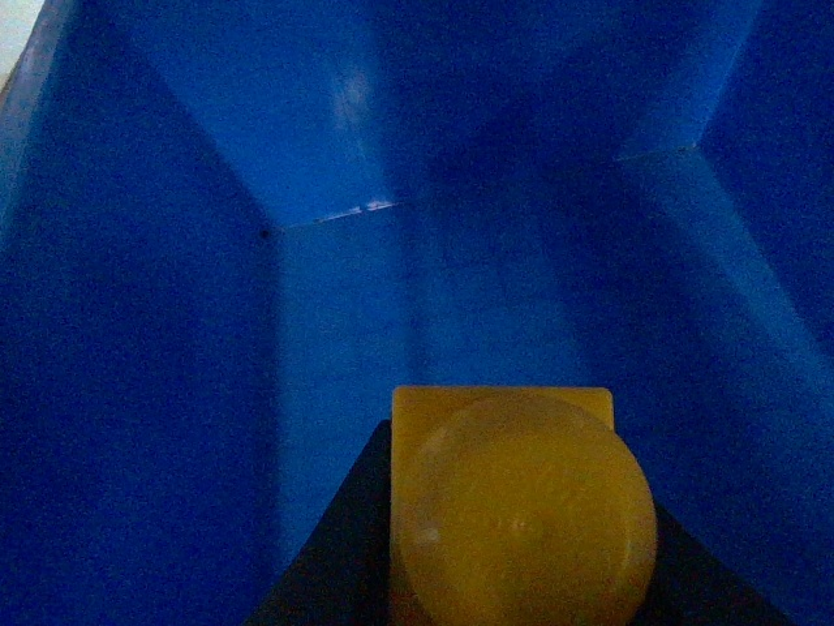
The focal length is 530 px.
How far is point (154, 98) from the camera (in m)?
0.253
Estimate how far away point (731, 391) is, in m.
0.270
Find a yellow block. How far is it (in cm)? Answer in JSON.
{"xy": [523, 509], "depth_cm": 6.4}
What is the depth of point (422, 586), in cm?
6.5
